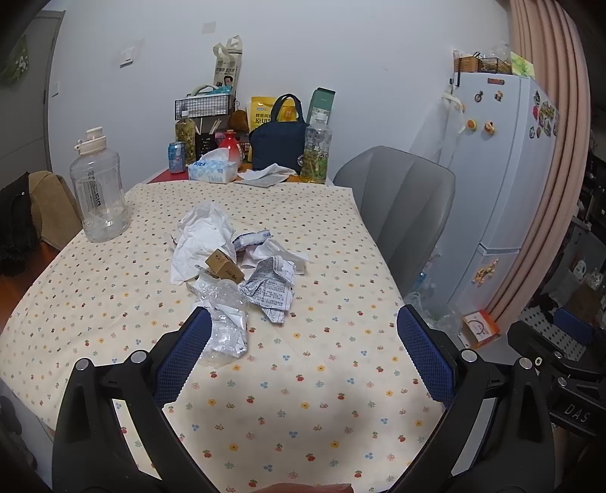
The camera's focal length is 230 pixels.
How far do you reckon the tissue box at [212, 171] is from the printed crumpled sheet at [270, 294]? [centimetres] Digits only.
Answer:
50.8
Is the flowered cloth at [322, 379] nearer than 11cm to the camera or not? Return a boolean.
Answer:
false
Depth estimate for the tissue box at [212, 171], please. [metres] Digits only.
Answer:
0.628
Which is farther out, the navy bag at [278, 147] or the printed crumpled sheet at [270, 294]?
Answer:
navy bag
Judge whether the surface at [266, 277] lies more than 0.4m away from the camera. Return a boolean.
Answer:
false
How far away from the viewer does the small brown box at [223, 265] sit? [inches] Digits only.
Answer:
11.1
